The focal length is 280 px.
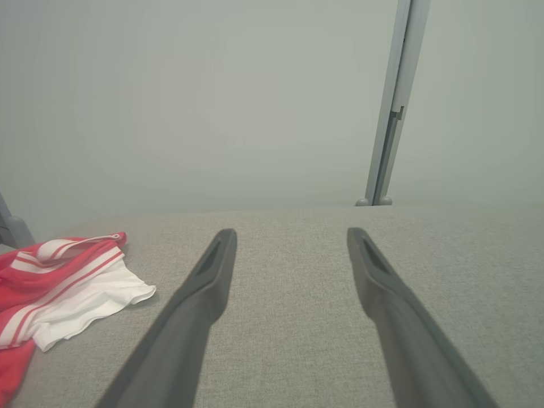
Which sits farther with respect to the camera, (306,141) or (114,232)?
(306,141)

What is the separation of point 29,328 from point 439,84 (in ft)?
2.856

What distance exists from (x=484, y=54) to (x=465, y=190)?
1.242 ft

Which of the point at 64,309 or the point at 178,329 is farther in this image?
the point at 64,309

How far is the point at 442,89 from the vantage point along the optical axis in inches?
26.57

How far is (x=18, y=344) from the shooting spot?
26.2cm

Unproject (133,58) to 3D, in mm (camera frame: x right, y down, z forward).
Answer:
(-287, -302, 608)

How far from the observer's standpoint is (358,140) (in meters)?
0.727

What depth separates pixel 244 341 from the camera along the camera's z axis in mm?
257

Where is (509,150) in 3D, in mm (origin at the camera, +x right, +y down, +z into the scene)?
(697, -160, 755)

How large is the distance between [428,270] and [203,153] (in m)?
0.568

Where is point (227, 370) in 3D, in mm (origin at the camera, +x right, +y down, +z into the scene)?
(-38, 143, 235)

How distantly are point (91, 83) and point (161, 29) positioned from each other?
0.190 meters

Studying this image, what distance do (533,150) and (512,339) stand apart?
0.806 meters

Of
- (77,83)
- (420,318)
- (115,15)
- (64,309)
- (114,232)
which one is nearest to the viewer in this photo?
(420,318)

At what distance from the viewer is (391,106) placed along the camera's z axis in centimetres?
70.3

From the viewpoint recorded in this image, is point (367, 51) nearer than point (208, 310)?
No

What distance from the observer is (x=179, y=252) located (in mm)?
387

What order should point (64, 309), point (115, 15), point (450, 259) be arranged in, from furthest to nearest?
point (115, 15), point (450, 259), point (64, 309)

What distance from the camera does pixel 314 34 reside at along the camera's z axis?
0.607 metres

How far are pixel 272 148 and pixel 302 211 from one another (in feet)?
0.919

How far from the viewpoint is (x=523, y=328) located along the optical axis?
0.249 metres

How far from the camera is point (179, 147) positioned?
702 mm
